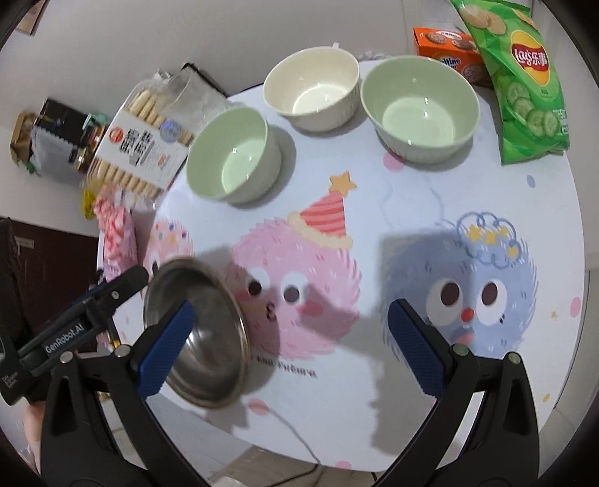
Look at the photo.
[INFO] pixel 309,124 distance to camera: 0.223 m.
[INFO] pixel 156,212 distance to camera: 0.361 m.
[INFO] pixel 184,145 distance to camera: 0.328 m.
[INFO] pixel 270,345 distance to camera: 0.234 m.
